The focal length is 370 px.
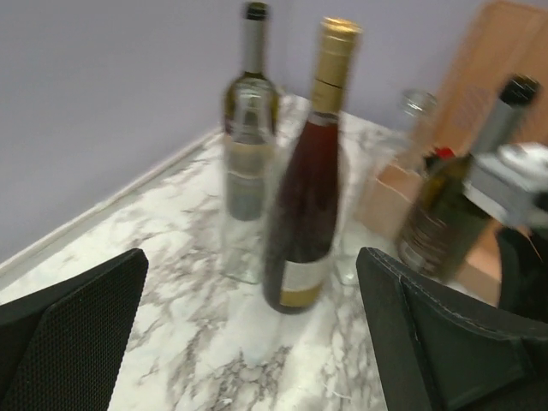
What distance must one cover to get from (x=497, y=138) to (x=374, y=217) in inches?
9.92

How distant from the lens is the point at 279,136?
75.4 cm

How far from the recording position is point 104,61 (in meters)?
0.478

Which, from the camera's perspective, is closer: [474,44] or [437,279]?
[437,279]

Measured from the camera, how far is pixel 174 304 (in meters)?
0.450

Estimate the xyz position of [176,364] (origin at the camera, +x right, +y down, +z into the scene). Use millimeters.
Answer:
(-105, 172, 396)

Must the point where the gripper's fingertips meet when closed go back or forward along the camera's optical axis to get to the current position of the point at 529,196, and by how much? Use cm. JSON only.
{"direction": "forward", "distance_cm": 2.5}

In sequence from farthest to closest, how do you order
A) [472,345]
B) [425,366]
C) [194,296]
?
[194,296]
[425,366]
[472,345]

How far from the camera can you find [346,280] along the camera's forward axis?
19.68 inches

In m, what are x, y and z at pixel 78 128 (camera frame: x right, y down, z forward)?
(-0.260, -0.102, 0.487)

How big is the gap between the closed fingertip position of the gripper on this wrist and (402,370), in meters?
0.068

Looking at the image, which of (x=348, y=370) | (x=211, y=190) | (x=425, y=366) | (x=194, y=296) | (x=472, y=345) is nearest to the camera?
(x=472, y=345)

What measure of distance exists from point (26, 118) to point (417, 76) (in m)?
0.692

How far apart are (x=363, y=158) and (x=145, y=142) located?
401 mm

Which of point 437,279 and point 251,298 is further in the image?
point 251,298

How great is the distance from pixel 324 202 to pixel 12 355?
295mm

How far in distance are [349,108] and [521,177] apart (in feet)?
2.405

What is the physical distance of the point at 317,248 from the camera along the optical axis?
0.374 m

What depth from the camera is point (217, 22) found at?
2.063 ft

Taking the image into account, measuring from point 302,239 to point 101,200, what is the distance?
364mm

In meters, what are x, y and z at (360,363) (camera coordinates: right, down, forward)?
(0.098, 0.178, 0.416)

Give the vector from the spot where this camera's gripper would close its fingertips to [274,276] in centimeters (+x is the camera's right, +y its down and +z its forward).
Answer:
(1.0, 6.0, 26.7)

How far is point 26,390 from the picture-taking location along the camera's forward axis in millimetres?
72

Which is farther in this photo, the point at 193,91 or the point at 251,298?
the point at 193,91

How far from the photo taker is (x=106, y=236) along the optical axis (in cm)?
52.0

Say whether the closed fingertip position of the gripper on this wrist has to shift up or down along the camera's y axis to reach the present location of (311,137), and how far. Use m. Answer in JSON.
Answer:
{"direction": "up", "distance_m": 0.077}

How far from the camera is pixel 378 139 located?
0.780 metres
